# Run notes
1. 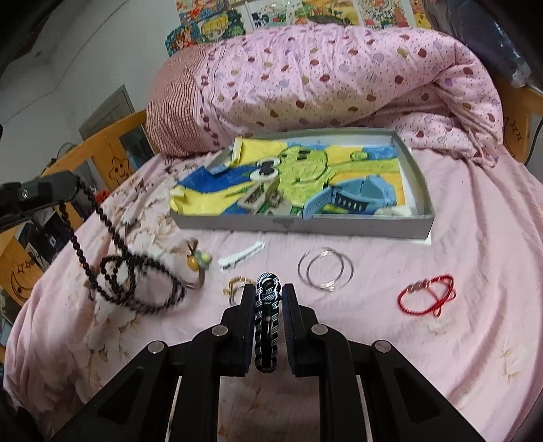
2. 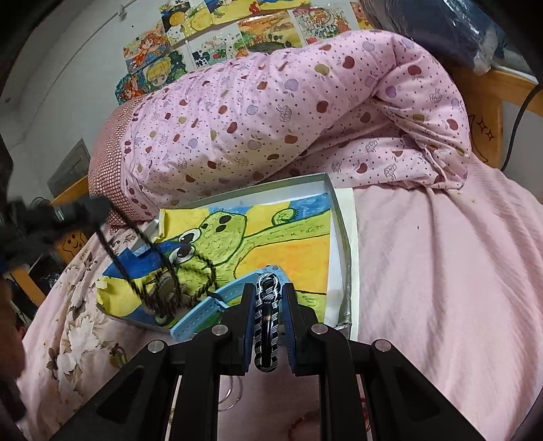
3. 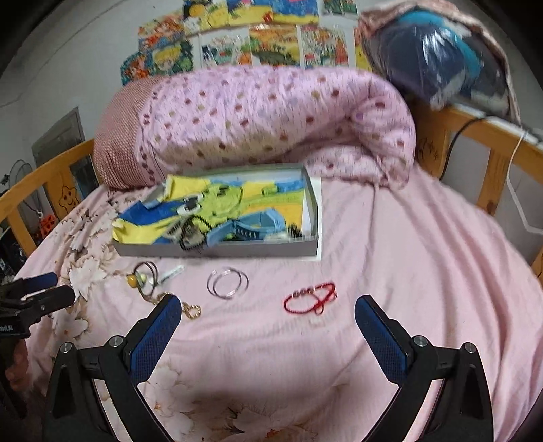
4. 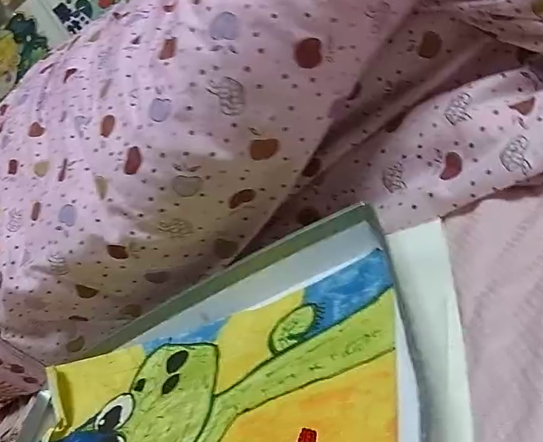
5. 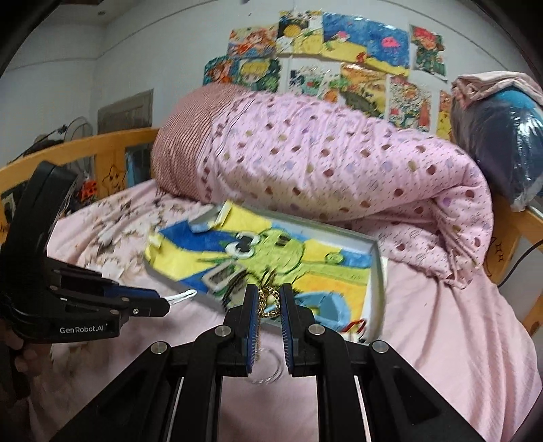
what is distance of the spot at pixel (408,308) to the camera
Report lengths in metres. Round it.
0.25 metres
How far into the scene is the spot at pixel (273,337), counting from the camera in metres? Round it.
0.22 metres
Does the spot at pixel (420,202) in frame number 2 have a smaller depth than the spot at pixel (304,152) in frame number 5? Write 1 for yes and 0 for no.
1
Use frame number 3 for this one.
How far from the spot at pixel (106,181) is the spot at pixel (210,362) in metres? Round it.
0.63 metres
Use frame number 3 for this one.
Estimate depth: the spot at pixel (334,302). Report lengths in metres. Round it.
0.21 metres
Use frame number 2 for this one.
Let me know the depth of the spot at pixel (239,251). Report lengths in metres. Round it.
0.28 metres
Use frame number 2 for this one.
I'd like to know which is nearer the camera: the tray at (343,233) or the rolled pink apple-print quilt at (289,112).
The tray
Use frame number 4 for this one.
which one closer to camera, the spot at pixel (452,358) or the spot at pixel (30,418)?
The spot at pixel (452,358)
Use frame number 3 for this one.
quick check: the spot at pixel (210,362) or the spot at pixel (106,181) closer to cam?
The spot at pixel (210,362)
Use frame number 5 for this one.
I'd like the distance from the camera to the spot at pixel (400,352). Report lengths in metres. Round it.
0.19 metres
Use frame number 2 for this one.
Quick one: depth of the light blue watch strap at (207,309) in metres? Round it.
0.17 metres
